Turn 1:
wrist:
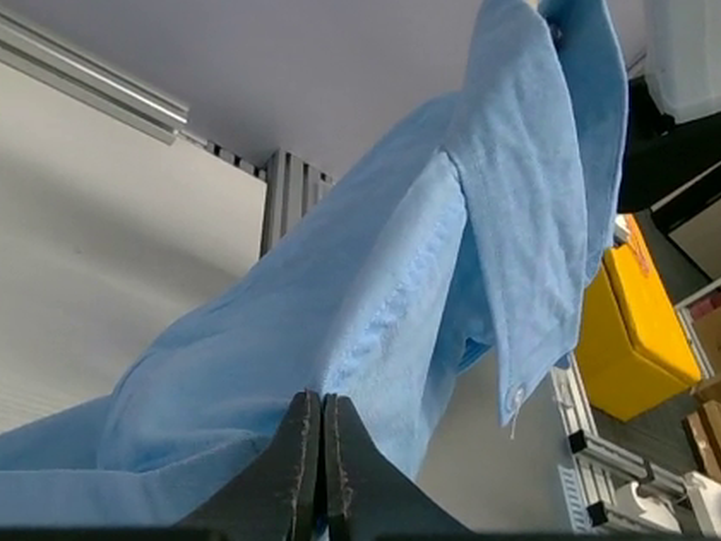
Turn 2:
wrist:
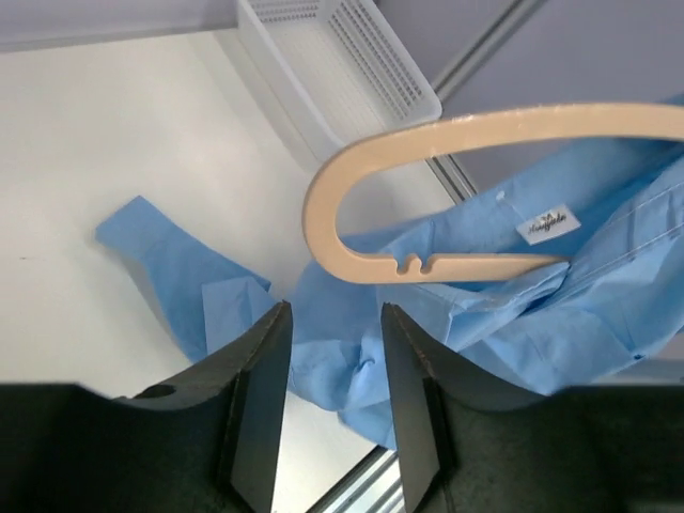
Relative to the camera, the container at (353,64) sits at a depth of eight hundred twenty-eight millimetres.
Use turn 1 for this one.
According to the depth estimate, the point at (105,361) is five hundred fifty-nine millimetres from the camera.
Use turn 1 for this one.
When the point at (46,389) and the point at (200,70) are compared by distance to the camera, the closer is the point at (46,389).
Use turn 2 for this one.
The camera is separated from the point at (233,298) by four hundred ninety-eight millimetres.
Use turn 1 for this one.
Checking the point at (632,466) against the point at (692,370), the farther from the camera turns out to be the point at (692,370).
